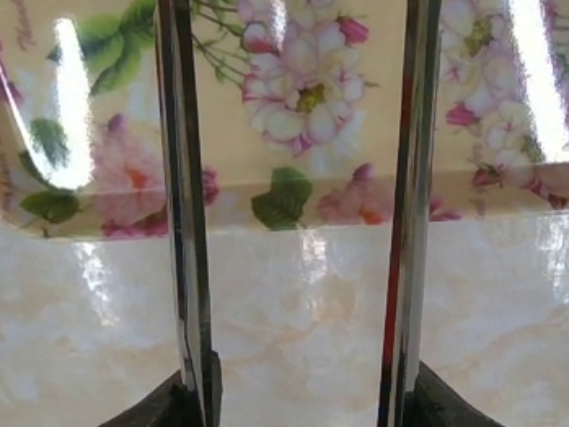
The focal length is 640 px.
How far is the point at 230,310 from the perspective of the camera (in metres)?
0.233

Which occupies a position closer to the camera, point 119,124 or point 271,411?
point 119,124

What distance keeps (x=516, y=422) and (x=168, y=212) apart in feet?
0.500

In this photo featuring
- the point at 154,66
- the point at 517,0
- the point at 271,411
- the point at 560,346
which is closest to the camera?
the point at 517,0

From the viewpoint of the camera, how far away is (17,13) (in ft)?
0.653

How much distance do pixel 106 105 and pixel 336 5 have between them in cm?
7.7

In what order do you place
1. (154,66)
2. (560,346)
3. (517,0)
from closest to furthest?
(517,0) → (154,66) → (560,346)

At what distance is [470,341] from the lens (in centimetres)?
22.5

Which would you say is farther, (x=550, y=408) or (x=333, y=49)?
(x=550, y=408)

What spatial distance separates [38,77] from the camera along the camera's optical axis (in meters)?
0.206

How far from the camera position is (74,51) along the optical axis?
20.1 cm

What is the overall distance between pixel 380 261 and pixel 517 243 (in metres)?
0.046

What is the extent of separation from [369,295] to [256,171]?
0.193 ft

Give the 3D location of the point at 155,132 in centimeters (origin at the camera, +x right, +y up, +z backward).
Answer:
(-4.0, 2.5, -20.7)

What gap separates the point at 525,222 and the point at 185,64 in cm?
11.8

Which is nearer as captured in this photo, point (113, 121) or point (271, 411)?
point (113, 121)

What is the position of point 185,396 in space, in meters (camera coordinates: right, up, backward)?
(-0.017, -0.032, -0.109)

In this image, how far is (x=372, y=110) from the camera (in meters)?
0.195

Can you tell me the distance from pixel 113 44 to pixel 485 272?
0.139 m

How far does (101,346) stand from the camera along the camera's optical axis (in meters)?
0.246

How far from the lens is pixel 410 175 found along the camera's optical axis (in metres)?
0.198

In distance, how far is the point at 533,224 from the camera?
205 millimetres

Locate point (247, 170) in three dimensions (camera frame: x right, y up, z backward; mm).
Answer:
(-12, 13, -208)
